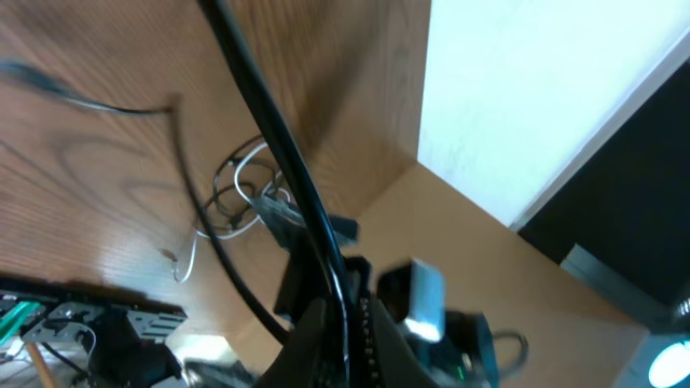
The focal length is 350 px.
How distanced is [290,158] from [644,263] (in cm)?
108.1

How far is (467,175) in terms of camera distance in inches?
39.69

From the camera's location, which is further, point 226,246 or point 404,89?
point 404,89

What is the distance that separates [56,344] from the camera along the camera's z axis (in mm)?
474

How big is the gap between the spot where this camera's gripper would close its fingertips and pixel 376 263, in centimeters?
99.3

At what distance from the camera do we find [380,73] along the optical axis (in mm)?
673

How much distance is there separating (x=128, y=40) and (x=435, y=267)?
0.919m

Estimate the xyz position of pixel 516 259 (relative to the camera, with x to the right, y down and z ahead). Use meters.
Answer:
(0.483, 0.184, 0.995)

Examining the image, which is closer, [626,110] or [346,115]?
[626,110]

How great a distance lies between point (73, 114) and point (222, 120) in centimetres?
16.9

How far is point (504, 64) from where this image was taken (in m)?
0.624

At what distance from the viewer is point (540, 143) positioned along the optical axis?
0.701 metres

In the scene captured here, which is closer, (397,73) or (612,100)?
(612,100)

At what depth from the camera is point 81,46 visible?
30.3cm

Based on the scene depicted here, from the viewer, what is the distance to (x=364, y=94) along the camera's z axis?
2.236ft

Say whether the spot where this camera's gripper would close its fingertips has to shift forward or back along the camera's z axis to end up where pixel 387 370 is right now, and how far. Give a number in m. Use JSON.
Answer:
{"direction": "back", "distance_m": 0.036}

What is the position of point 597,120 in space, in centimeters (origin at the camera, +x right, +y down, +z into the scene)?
(40.9, -12.2, 56.6)

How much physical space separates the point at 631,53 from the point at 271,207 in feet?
1.706

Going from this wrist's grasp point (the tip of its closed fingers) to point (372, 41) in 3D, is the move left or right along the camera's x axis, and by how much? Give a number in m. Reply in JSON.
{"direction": "right", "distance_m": 0.043}

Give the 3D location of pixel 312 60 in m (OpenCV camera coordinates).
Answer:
(-0.052, -0.197, 0.517)

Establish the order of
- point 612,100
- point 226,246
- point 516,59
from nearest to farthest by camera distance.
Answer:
point 612,100 → point 516,59 → point 226,246

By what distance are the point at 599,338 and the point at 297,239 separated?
3.201 feet

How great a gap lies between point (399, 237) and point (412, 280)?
0.899 metres

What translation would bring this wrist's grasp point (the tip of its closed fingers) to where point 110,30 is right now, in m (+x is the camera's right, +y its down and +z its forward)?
(-0.211, -0.181, 0.215)

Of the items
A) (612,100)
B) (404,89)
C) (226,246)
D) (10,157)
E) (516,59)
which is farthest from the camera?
(404,89)

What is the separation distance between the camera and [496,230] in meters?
1.040

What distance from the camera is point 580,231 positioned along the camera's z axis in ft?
3.031
